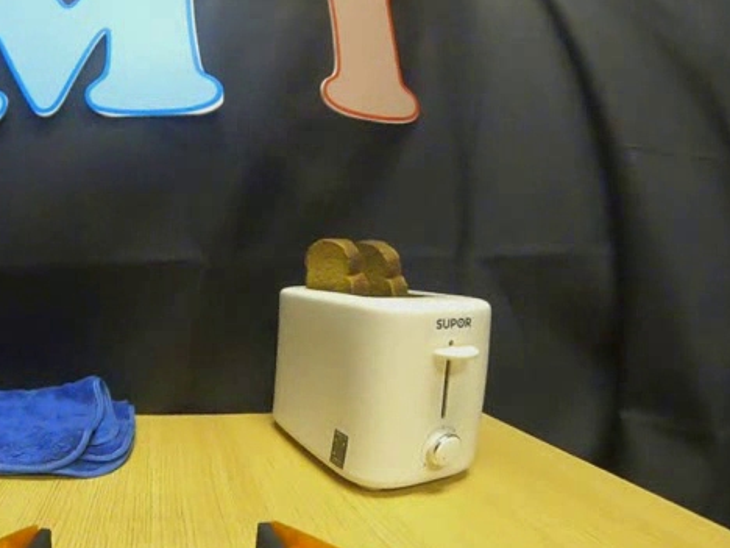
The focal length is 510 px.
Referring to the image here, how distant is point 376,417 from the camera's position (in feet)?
1.187

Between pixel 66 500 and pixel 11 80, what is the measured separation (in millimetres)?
497

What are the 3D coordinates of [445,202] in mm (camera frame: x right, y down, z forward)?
(114, -107, 669)

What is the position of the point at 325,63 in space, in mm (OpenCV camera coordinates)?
(-26, -302, 593)

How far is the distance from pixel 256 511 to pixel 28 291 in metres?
0.347

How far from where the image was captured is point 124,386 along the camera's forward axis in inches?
19.03

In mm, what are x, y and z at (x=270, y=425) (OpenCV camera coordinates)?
(-95, 186, 513)

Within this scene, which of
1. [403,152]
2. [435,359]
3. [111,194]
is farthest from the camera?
[403,152]

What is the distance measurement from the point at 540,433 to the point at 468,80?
0.568m

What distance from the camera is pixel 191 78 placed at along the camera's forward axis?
50.8cm

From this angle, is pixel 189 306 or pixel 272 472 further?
pixel 189 306

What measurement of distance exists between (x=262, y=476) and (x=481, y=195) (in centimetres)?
50.6

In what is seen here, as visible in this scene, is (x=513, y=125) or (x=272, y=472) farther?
(x=513, y=125)

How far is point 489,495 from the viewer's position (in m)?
0.373

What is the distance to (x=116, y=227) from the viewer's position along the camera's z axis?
0.471 meters

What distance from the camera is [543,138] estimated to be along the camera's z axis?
0.716 m

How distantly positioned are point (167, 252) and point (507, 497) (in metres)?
0.429

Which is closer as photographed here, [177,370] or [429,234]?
[177,370]

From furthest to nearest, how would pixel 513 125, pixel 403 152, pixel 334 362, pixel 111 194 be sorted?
1. pixel 513 125
2. pixel 403 152
3. pixel 111 194
4. pixel 334 362

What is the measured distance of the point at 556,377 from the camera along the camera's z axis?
2.219 feet

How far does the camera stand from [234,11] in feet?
1.770

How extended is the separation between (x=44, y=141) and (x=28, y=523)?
0.430 metres

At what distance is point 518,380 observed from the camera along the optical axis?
68.5 cm
